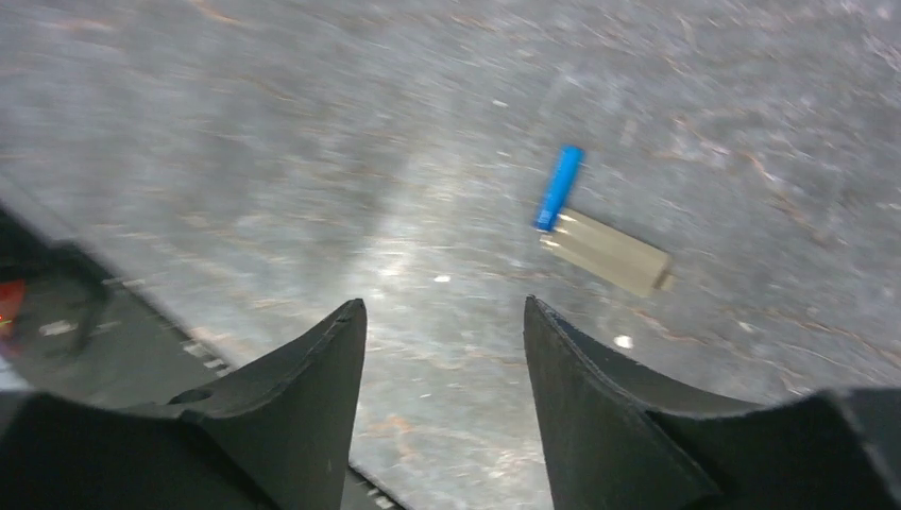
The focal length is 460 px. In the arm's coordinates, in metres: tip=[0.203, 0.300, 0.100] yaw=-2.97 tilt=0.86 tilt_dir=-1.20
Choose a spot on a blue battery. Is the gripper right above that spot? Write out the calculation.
Blue battery: pixel (571, 153)
Where the gripper would land: (486, 279)
Error right in the image ≈ 0.042 m
Error up in the image ≈ 0.064 m
Image right, in the arm's axes = (cos(yaw), sin(yaw)) = (cos(-2.97), sin(-2.97)) = (-0.985, -0.171)
Image up, in the arm's axes = (-sin(yaw), cos(yaw)) = (0.171, -0.985)
Move = error right × image right + error up × image up = 0.042 × (-0.985, -0.171) + 0.064 × (0.171, -0.985) = (-0.030, -0.070) m
Goal = tip + move = (0.203, 0.300) + (-0.030, -0.070) = (0.173, 0.230) m
Length of the move = √((-0.030)² + (-0.070)²) = 0.076 m
Lined up (within 0.02 m)? 0.076 ≥ 0.02, so no
